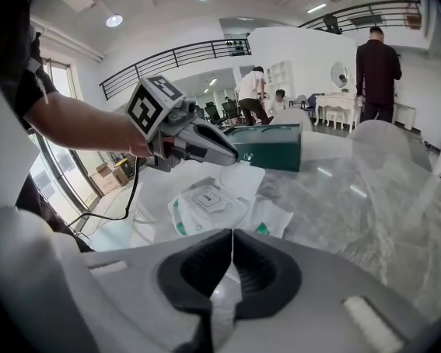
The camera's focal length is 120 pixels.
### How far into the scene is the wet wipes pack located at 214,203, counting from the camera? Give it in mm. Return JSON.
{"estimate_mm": 182}

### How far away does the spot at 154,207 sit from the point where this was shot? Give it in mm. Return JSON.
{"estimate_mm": 297}

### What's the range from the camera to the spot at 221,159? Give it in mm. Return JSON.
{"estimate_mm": 190}

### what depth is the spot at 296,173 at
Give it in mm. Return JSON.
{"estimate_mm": 235}

